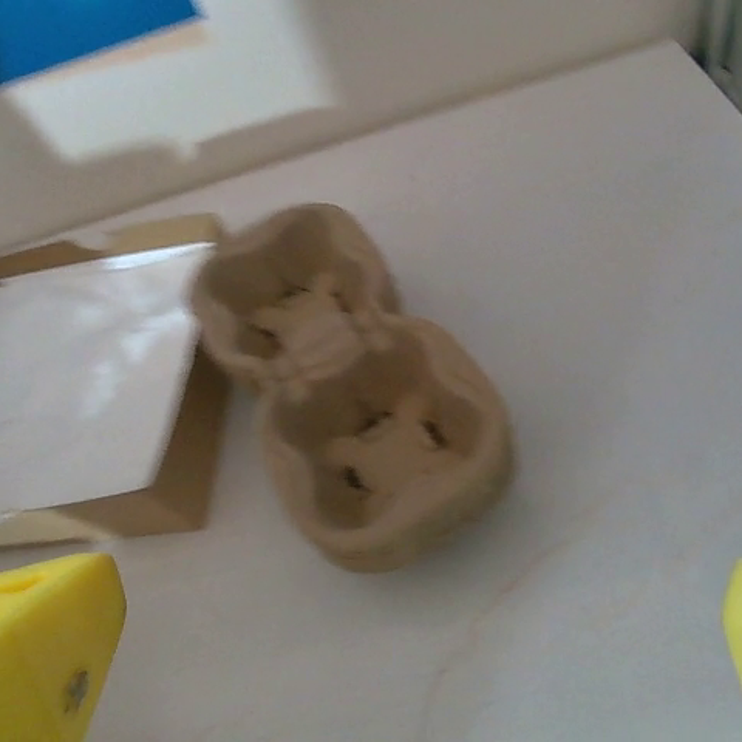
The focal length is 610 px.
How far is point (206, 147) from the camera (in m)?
0.521
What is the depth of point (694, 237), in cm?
38.2
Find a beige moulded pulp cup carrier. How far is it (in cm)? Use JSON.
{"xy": [356, 402], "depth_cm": 30.5}
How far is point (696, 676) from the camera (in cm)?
25.2
